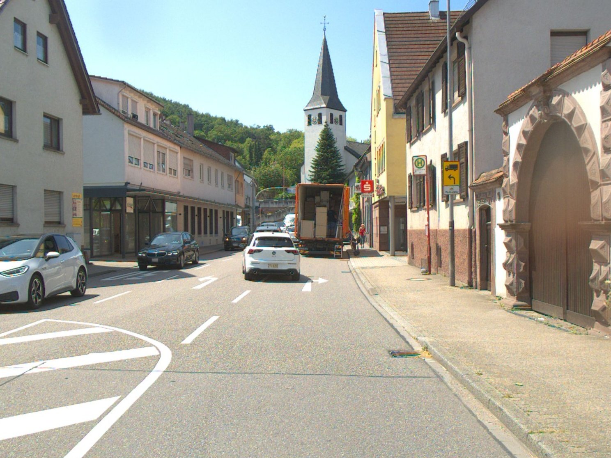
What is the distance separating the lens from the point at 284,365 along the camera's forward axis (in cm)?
757

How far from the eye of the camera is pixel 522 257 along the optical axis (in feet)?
45.5

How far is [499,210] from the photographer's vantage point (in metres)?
15.0

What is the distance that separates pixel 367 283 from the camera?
18986mm

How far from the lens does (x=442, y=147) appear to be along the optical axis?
20.9 m

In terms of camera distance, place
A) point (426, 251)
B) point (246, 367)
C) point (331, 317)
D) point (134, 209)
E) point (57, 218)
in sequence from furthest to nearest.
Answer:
point (134, 209) → point (57, 218) → point (426, 251) → point (331, 317) → point (246, 367)

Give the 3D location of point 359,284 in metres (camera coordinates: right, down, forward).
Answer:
(1.63, 1.57, 19.88)

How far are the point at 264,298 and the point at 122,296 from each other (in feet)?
11.6

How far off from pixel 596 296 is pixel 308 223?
89.3 ft

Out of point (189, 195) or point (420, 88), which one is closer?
point (420, 88)

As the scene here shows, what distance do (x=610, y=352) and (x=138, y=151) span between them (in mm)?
31860

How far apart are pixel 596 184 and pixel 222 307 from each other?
23.7ft

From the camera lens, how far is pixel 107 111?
34.1 metres

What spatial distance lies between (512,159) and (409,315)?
166 inches

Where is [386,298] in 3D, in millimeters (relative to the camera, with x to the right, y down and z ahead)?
(1865, 1536, 15281)

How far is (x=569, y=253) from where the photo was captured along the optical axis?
1197 cm

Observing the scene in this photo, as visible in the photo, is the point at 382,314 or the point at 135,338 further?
the point at 382,314

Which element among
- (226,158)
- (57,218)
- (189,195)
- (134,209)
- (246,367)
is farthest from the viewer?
(226,158)

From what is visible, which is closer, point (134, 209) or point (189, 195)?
point (134, 209)

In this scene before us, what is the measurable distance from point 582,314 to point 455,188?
20.8ft

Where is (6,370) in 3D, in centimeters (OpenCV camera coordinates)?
(-323, 146, 708)

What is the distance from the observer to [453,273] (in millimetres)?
19361

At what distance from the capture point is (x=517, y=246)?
13.9 m
